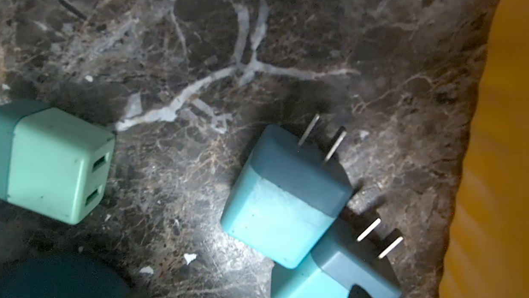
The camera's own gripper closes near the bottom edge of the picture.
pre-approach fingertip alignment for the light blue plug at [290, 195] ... right: 2 centimetres and up: 1 centimetre
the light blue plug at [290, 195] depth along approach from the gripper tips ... 3 centimetres
